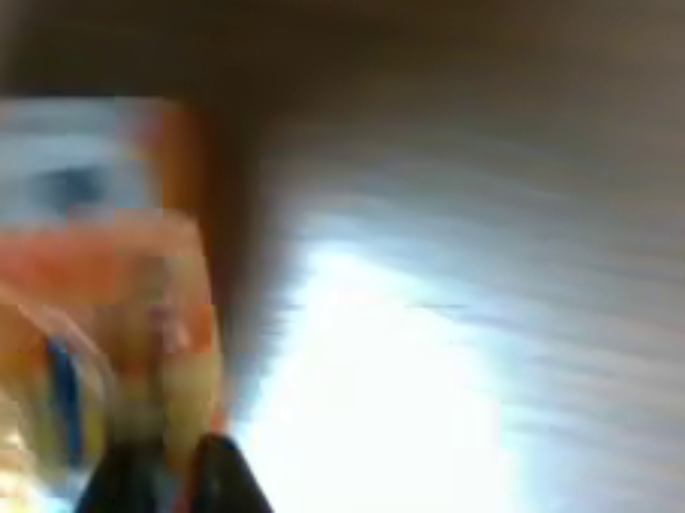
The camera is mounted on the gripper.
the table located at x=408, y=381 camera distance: 134 mm
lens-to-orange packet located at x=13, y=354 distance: 102 mm
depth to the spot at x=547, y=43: 117 mm
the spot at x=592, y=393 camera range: 133 mm
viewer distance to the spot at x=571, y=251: 126 mm
